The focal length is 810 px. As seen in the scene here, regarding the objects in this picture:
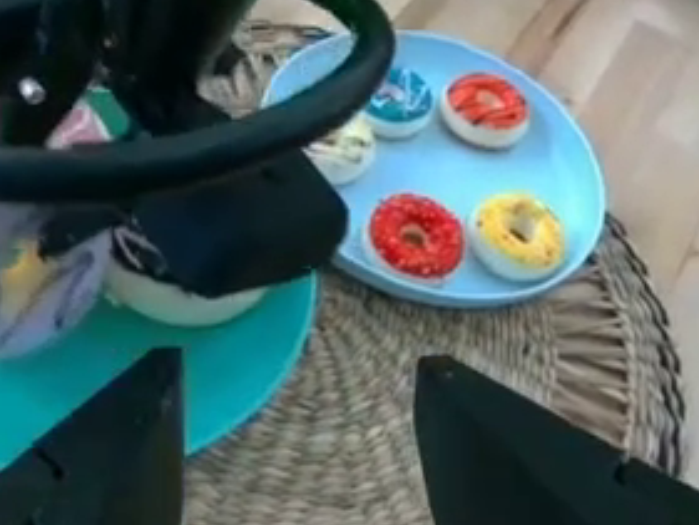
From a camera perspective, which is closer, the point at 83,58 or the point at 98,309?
the point at 83,58

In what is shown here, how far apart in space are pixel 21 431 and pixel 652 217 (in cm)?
36.3

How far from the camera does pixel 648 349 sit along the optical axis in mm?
426

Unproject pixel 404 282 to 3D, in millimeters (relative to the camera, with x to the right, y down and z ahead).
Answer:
(23, 9, 376)

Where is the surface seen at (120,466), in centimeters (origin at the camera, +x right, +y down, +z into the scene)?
(-2.0, 1.8, 6.9)

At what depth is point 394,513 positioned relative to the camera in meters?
0.339

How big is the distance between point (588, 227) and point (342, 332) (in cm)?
14.4

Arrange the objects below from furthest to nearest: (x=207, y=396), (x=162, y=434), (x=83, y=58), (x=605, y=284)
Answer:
(x=605, y=284) > (x=207, y=396) > (x=83, y=58) > (x=162, y=434)

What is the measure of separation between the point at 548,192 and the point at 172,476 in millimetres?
389

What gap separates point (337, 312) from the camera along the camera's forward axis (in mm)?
379

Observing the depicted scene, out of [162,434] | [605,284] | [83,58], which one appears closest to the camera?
[162,434]

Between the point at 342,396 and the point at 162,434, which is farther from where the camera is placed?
the point at 342,396

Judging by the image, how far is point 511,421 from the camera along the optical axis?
0.287 feet

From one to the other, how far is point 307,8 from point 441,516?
443 mm

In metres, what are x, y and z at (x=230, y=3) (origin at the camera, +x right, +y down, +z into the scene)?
(-0.033, -0.072, 0.219)

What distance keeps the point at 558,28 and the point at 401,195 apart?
0.766 feet

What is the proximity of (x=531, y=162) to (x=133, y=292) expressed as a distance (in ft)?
0.798

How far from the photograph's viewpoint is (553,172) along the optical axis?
1.500 ft

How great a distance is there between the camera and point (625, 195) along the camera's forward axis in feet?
1.606

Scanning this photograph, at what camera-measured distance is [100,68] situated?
0.200 m

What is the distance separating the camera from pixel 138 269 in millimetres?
315

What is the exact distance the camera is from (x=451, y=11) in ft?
1.775

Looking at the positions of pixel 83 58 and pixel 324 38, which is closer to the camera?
pixel 83 58
